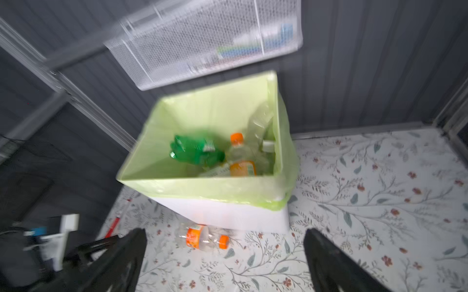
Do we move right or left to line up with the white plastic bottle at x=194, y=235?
left
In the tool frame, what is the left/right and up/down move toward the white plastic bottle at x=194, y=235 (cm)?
left 8.3; down 32.9
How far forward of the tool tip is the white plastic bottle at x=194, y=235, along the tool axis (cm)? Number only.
23.3
